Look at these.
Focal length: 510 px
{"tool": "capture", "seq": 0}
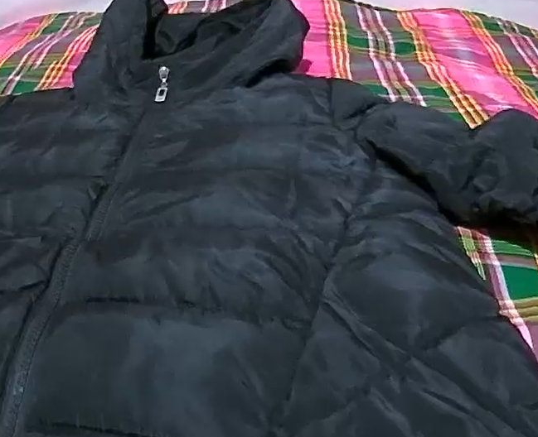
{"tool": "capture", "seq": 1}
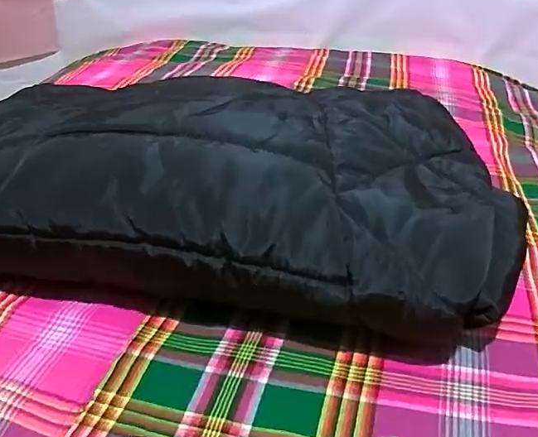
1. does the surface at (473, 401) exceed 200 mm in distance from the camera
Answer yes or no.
yes
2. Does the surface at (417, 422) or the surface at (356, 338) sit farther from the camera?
surface at (356, 338)
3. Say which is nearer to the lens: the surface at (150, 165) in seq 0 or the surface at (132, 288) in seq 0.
surface at (132, 288) in seq 0
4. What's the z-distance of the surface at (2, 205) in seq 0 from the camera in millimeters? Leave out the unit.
341
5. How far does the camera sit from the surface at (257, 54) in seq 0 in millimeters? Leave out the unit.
523
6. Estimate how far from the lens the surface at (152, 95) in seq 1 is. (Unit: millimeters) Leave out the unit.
402
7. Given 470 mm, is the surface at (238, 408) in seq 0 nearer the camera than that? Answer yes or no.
yes
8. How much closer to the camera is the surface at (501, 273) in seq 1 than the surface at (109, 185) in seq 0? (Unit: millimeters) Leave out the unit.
76
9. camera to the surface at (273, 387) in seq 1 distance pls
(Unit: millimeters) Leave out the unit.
286
